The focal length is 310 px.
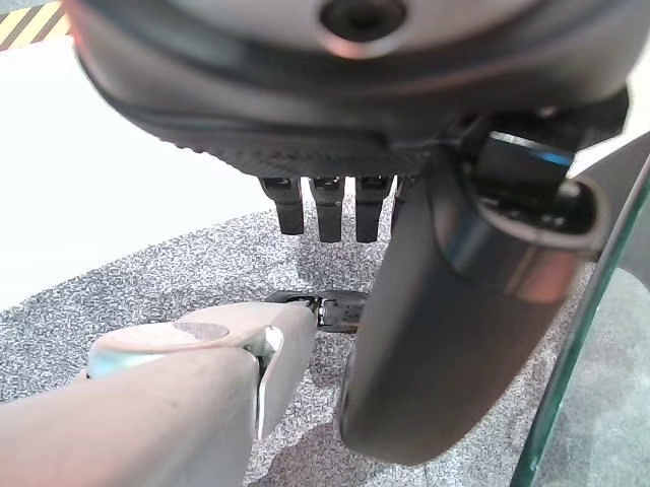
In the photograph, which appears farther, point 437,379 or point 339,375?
point 339,375

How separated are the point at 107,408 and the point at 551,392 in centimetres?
19.3

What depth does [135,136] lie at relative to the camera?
474 millimetres

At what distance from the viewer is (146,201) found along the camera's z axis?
46.3 centimetres

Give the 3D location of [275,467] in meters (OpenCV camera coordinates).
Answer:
(-0.090, 0.296, 0.432)

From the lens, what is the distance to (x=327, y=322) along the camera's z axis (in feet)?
1.43

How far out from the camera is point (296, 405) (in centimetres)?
44.7

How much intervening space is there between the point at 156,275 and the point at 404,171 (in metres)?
0.47

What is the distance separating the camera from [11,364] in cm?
41.0

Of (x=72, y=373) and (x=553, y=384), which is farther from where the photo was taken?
(x=72, y=373)

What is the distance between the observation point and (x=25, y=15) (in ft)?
1.61

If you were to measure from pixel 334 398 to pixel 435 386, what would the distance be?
428mm

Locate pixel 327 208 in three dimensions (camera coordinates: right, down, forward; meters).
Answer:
(-0.007, -0.028, 0.177)

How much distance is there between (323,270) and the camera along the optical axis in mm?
481

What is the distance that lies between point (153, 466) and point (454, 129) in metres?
0.10

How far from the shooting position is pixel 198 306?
45.0cm

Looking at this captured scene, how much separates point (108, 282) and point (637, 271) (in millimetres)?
576

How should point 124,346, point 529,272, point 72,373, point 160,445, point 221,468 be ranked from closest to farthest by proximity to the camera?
point 529,272
point 160,445
point 221,468
point 124,346
point 72,373

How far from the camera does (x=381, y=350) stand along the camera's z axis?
68 mm

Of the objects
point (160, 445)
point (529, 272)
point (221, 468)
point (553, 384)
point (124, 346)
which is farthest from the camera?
point (553, 384)

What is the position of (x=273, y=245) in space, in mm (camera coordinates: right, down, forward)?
(-103, -18, 477)

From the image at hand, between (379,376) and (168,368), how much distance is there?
8.3cm

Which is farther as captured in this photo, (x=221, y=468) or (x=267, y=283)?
(x=267, y=283)
